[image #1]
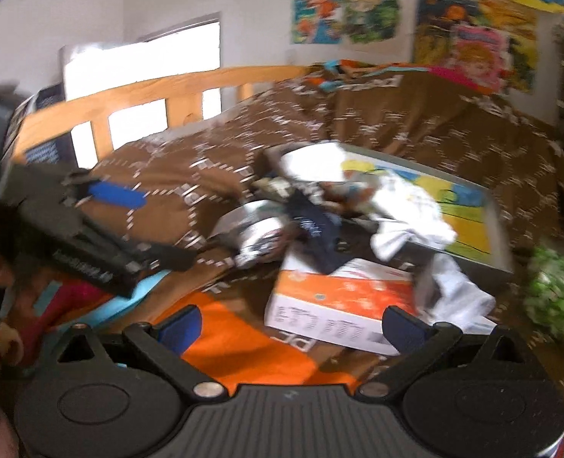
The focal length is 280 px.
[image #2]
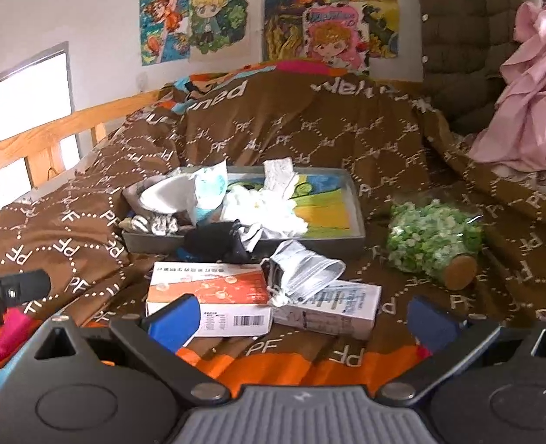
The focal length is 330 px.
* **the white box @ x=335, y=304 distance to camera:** 32.6 centimetres
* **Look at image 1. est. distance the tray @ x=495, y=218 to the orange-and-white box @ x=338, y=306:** 34.2 centimetres
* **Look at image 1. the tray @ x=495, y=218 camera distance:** 36.4 centimetres
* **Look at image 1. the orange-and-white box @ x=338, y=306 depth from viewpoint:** 21.9 centimetres
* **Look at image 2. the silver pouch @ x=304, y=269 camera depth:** 34.8 centimetres
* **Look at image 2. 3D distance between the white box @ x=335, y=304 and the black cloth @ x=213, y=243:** 17.1 centimetres
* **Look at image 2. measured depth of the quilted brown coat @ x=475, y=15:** 60.6 centimetres
